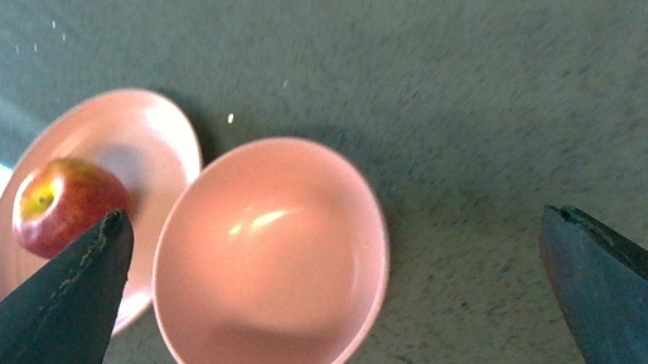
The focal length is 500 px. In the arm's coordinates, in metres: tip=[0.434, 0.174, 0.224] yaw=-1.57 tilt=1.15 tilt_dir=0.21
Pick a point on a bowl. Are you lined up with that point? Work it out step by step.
Bowl: pixel (274, 260)
Where the gripper would land if it went straight down: (458, 353)
Offset right in the image ≈ -0.102 m
Offset up in the image ≈ 0.057 m
Image right, in the arm's axes = (cos(yaw), sin(yaw)) = (cos(-1.57), sin(-1.57)) = (0.001, -1.000)
Image up, in the arm's axes = (-sin(yaw), cos(yaw)) = (1.000, 0.001)
Move = offset right × image right + offset up × image up = -0.102 × (0.001, -1.000) + 0.057 × (1.000, 0.001) = (0.057, 0.102) m
Goal = tip + move = (0.434, 0.174) + (0.057, 0.102) = (0.491, 0.276) m
Length of the move = √(0.057² + 0.102²) = 0.117 m
Lined up (within 0.02 m)? 0.117 ≥ 0.02, so no
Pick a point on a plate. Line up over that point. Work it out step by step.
Plate: pixel (134, 132)
Where the gripper would land if it went straight down: (458, 353)
Offset right in the image ≈ -0.233 m
Offset up in the image ≈ 0.177 m
Image right, in the arm's axes = (cos(yaw), sin(yaw)) = (cos(-1.57), sin(-1.57)) = (0.001, -1.000)
Image up, in the arm's axes = (-sin(yaw), cos(yaw)) = (1.000, 0.001)
Move = offset right × image right + offset up × image up = -0.233 × (0.001, -1.000) + 0.177 × (1.000, 0.001) = (0.177, 0.233) m
Goal = tip + move = (0.434, 0.174) + (0.177, 0.233) = (0.611, 0.407) m
Length of the move = √(0.177² + 0.233²) = 0.293 m
Lined up to begin with (within 0.02 m)? 0.293 ≥ 0.02, so no
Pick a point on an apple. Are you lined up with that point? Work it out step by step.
Apple: pixel (69, 193)
Where the gripper would land if it went straight down: (458, 353)
Offset right in the image ≈ -0.224 m
Offset up in the image ≈ 0.097 m
Image right, in the arm's axes = (cos(yaw), sin(yaw)) = (cos(-1.57), sin(-1.57)) = (0.001, -1.000)
Image up, in the arm's axes = (-sin(yaw), cos(yaw)) = (1.000, 0.001)
Move = offset right × image right + offset up × image up = -0.224 × (0.001, -1.000) + 0.097 × (1.000, 0.001) = (0.097, 0.224) m
Goal = tip + move = (0.434, 0.174) + (0.097, 0.224) = (0.531, 0.398) m
Length of the move = √(0.097² + 0.224²) = 0.244 m
Lined up (within 0.02 m)? 0.244 ≥ 0.02, so no
